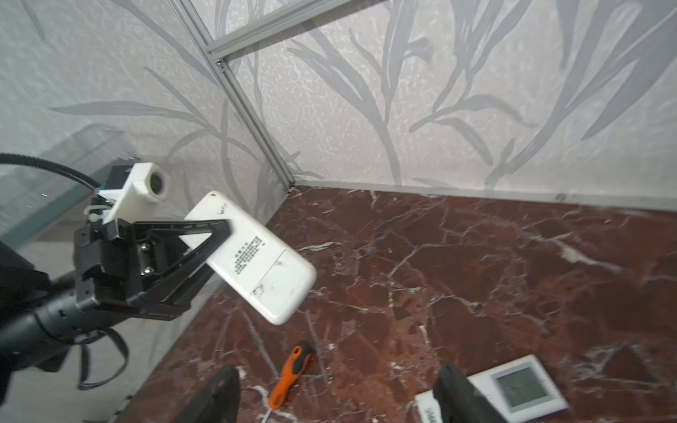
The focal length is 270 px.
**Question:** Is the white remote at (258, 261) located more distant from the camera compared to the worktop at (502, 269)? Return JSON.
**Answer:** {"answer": false}

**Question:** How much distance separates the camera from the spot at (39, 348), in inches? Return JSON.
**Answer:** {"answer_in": 8.4}

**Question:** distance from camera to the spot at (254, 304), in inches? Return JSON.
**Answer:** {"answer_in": 8.6}

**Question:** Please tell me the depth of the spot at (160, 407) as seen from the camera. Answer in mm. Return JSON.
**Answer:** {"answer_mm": 505}

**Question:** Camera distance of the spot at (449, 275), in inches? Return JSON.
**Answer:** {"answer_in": 18.3}

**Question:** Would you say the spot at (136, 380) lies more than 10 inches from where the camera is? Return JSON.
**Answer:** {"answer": true}

